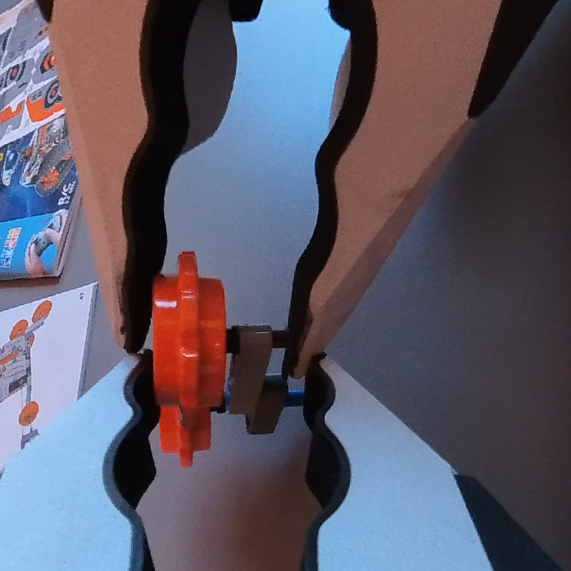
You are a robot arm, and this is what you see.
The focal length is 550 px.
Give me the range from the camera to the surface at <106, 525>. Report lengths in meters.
0.075
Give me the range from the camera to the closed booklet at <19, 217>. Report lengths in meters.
0.332
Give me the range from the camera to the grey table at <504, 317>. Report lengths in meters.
0.158
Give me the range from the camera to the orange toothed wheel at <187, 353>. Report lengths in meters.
0.115
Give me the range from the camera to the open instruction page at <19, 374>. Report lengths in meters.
0.281
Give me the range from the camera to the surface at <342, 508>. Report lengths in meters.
0.081
